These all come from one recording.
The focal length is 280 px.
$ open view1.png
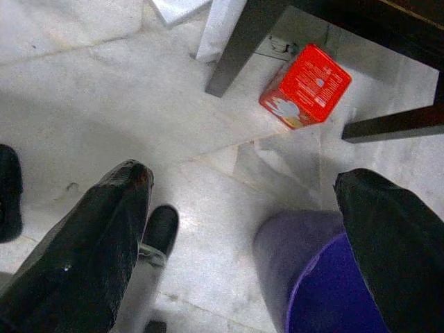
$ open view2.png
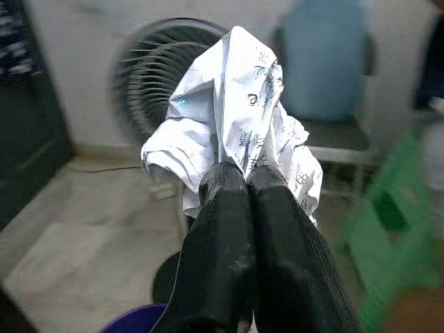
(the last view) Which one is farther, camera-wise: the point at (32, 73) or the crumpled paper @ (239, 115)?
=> the point at (32, 73)
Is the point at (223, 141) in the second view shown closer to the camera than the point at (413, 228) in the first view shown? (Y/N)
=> N
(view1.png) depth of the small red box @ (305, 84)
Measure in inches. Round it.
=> about 20 in
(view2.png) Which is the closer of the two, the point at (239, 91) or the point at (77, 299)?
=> the point at (239, 91)
